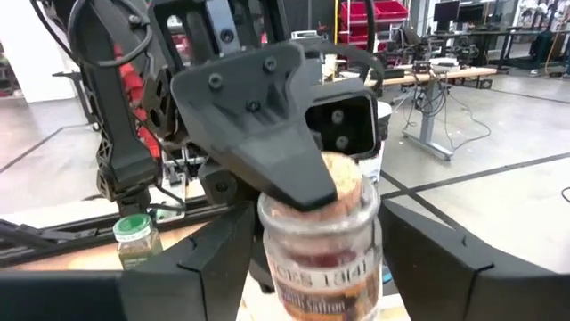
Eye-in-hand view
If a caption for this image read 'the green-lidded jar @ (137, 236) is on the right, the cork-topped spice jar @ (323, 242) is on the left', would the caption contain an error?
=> yes
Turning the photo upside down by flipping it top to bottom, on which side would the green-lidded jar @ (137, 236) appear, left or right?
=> left
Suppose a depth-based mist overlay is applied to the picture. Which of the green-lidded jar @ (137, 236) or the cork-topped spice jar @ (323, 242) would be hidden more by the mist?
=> the green-lidded jar
